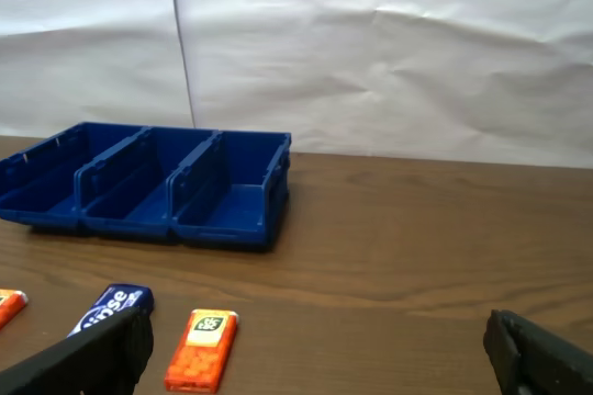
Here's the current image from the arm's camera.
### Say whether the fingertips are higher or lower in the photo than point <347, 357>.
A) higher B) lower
A)

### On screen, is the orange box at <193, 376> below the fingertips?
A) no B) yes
B)

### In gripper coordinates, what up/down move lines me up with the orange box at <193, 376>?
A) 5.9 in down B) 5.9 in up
A)

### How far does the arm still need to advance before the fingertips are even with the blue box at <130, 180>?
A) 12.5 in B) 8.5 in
A)

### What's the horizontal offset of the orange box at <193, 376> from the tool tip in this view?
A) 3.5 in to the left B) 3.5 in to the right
A)

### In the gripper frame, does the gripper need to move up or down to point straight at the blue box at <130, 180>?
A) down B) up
A)

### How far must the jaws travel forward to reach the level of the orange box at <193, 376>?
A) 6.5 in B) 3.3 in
B)

